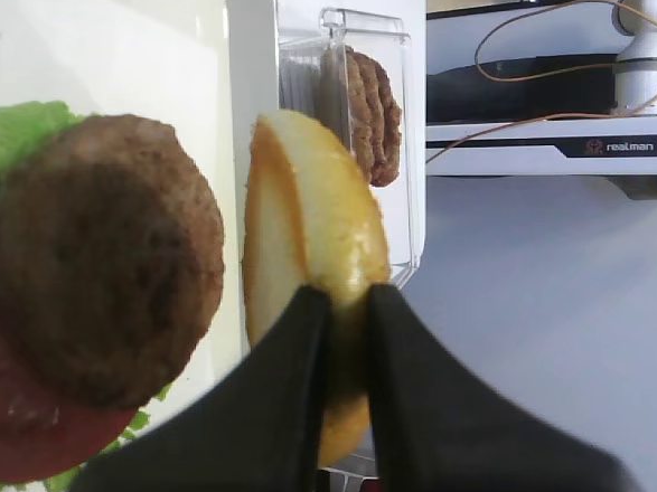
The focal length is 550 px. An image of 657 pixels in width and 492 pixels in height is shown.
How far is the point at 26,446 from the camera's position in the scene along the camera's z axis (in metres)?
0.15

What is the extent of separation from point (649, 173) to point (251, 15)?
93.4 cm

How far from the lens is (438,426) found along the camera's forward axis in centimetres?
6.5

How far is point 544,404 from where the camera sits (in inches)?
62.35

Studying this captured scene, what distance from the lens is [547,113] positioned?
1152 mm

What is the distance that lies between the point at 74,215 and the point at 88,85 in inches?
3.08

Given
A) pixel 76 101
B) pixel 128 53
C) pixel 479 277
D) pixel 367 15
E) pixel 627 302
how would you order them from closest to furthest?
1. pixel 76 101
2. pixel 128 53
3. pixel 367 15
4. pixel 627 302
5. pixel 479 277

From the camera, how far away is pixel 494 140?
1074 millimetres

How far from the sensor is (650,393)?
139.9 cm

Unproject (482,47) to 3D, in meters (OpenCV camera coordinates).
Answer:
(0.339, -0.436, 1.182)

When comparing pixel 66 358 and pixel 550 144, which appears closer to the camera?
pixel 66 358

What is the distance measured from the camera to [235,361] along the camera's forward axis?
29.7 centimetres

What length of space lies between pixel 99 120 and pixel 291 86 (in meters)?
0.18

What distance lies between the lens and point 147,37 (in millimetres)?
224

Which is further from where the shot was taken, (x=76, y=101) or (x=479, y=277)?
(x=479, y=277)

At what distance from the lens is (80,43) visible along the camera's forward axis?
0.20 metres

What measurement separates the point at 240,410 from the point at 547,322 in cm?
156.7

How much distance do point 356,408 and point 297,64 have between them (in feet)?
0.86

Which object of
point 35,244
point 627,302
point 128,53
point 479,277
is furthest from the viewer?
point 479,277

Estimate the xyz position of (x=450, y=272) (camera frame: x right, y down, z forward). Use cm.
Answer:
(36.2, 7.8, 162.3)

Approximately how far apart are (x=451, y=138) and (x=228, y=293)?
35.83 inches

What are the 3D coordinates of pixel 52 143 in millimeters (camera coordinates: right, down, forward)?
(-76, -28, 153)
